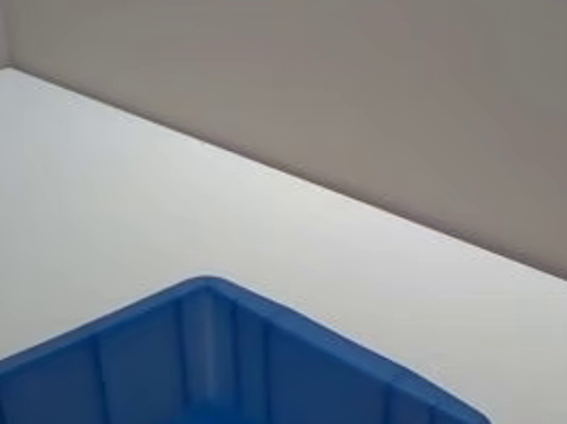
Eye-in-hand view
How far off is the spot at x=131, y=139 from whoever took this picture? 78.5 centimetres
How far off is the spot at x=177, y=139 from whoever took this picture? 78.4 centimetres
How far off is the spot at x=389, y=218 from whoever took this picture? 64.8 centimetres
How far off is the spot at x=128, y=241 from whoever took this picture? 62.4 centimetres
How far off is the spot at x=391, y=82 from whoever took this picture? 63.4 centimetres
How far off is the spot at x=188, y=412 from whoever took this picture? 43.6 centimetres
